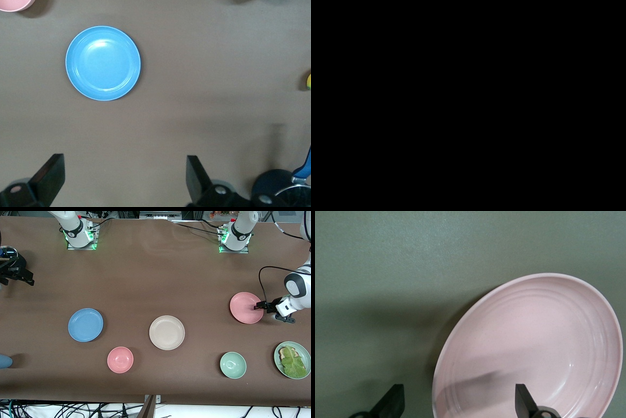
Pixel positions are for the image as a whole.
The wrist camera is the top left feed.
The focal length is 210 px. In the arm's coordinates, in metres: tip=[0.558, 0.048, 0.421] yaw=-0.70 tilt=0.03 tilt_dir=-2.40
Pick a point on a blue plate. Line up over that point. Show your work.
Blue plate: at (103, 62)
Spot straight below the gripper: (136, 84)
Error right in the image ≈ -0.088 m
Error up in the image ≈ 0.062 m
Image right, in the arm's axes = (cos(yaw), sin(yaw)) = (cos(-0.70), sin(-0.70)) = (0.765, -0.644)
Image up, in the arm's axes = (-sin(yaw), cos(yaw)) = (0.644, 0.765)
Move = error right × image right + error up × image up = -0.088 × (0.765, -0.644) + 0.062 × (0.644, 0.765) = (-0.027, 0.104) m
Goal = tip + move = (0.558, 0.048) + (-0.027, 0.104) = (0.531, 0.152) m
Length of the move = √((-0.027)² + 0.104²) = 0.107 m
Lined up to begin with (within 0.02 m)? 0.107 ≥ 0.02, so no
